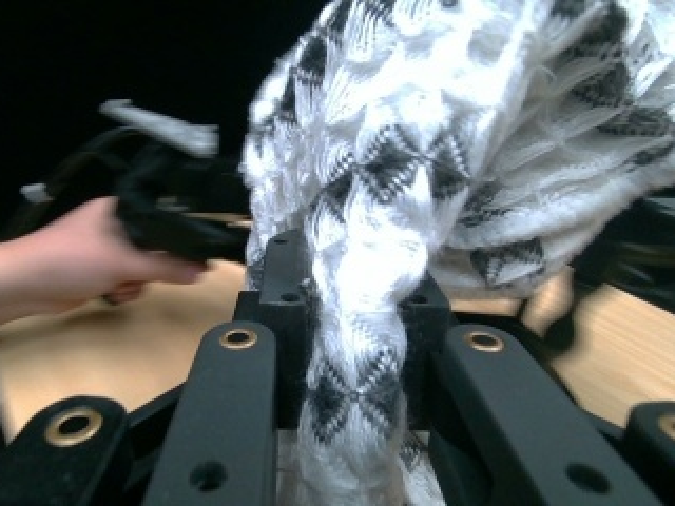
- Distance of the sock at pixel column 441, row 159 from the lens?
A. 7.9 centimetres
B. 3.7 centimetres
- A
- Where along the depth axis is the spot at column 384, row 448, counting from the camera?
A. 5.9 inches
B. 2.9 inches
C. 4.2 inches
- B
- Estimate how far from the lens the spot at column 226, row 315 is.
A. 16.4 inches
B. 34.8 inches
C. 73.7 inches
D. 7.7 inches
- A
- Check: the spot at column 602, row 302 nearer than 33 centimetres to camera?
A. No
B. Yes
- A
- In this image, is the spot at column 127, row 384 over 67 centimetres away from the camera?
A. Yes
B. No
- B
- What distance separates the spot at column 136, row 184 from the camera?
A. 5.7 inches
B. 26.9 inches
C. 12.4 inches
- C
